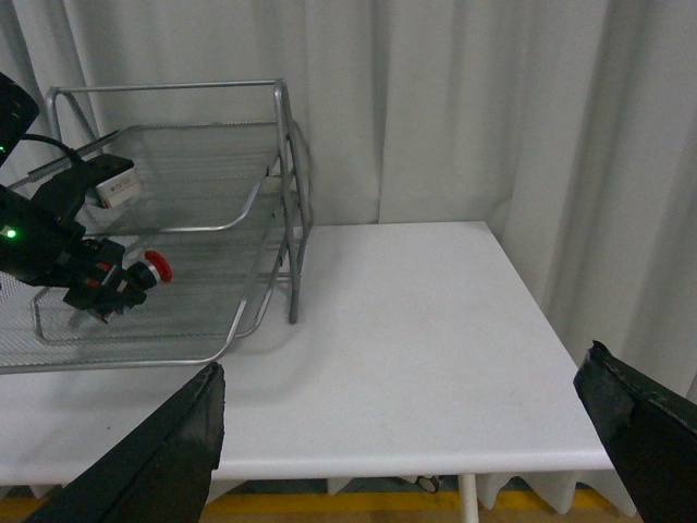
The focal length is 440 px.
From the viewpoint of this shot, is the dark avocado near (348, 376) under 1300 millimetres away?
I'd need a view that shows the dark avocado, and this one doesn't.
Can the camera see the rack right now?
Yes
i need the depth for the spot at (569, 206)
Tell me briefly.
About 698 millimetres.
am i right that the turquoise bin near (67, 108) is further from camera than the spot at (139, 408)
I can't tell, because I don't see any turquoise bin.
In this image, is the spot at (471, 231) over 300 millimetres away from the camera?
Yes
